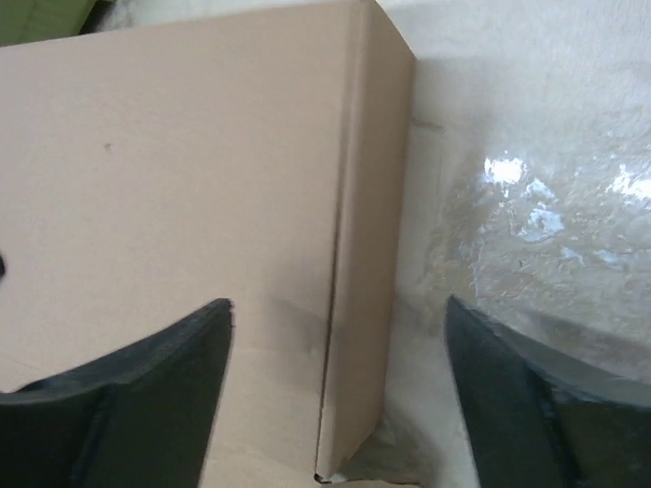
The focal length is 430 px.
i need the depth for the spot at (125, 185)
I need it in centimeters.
20.4 centimeters.
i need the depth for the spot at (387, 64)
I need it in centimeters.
16.7 centimeters.
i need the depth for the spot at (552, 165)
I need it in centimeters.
16.0 centimeters.
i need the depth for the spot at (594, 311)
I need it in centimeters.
15.0 centimeters.
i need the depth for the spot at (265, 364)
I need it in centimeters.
16.9 centimeters.
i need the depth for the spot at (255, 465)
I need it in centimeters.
17.4 centimeters.
